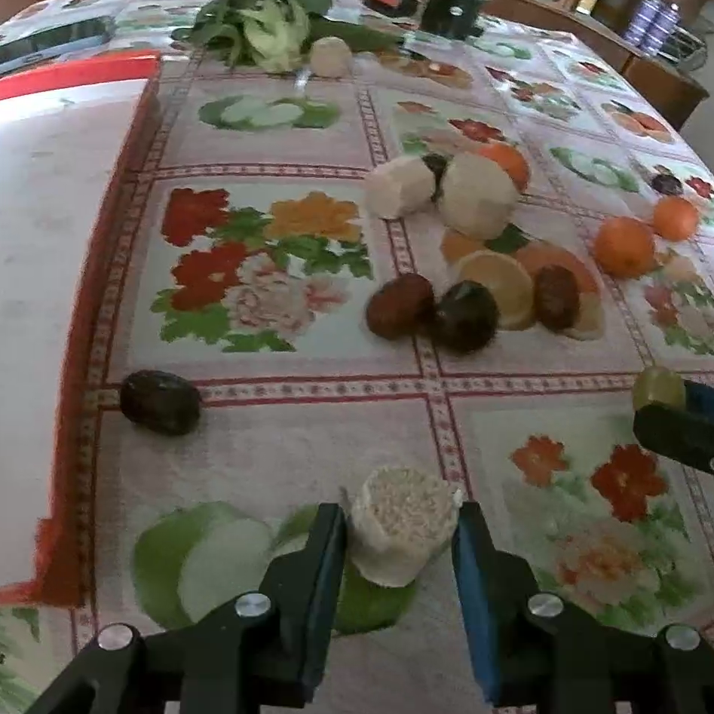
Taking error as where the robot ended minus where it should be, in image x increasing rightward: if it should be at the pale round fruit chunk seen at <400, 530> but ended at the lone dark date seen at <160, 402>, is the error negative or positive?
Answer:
negative
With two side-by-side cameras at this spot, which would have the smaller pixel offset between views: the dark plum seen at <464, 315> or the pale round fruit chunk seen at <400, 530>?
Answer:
the dark plum
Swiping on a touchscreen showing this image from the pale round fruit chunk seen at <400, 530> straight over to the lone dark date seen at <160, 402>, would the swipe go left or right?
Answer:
left
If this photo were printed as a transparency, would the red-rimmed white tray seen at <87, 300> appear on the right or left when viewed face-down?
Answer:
right
